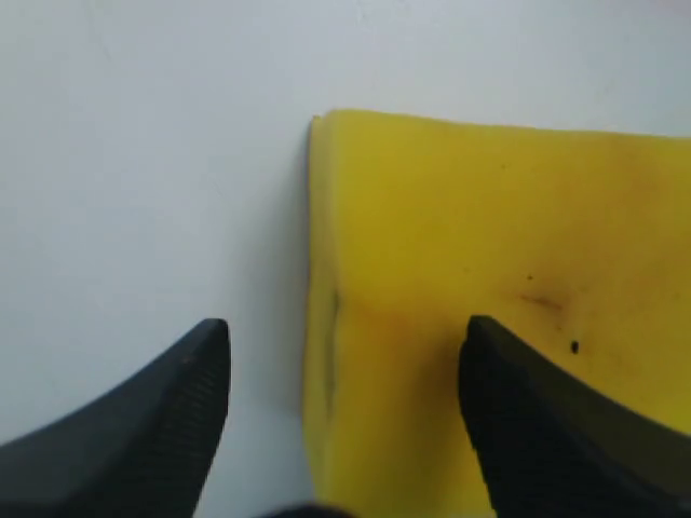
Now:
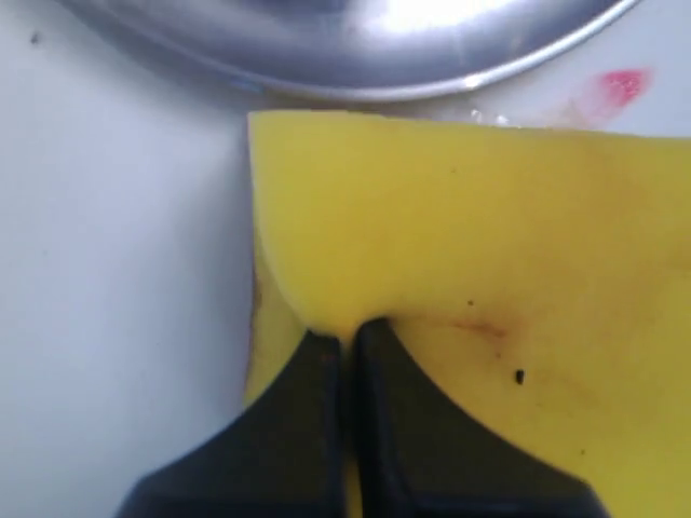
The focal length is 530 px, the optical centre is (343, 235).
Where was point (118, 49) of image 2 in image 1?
out of view
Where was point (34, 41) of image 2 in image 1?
out of view
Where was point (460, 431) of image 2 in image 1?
on the gripper
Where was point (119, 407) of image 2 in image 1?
[57, 21]
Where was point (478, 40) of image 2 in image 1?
out of view
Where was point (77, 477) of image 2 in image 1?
[33, 101]
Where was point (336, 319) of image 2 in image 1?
moved
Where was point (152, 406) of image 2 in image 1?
[90, 14]
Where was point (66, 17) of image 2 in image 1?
out of view
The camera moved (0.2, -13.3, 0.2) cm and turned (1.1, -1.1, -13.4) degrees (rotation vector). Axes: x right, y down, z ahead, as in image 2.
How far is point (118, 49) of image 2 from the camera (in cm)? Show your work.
In image 1: out of view, so can't triangulate
Estimated depth ~ 15.4 cm
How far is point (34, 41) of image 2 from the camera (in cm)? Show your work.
In image 1: out of view, so can't triangulate
Estimated depth ~ 15.2 cm
